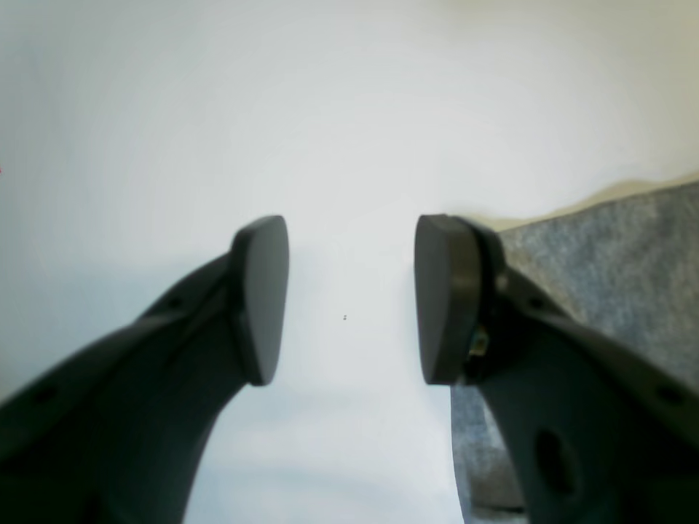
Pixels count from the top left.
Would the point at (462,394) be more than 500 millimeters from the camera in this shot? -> Nope.
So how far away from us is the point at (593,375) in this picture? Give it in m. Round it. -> 0.06 meters.
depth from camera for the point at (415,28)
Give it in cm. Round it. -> 18 centimeters.
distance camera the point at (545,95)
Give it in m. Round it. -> 0.16 meters.
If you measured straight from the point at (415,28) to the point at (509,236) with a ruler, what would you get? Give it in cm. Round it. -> 10 centimeters.
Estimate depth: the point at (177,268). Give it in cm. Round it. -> 27 centimeters.
